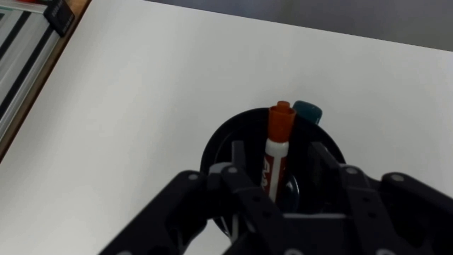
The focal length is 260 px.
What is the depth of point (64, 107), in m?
0.291
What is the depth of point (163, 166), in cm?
26.8
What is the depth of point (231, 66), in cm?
32.0
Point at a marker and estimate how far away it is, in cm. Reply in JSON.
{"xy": [282, 113], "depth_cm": 17.3}
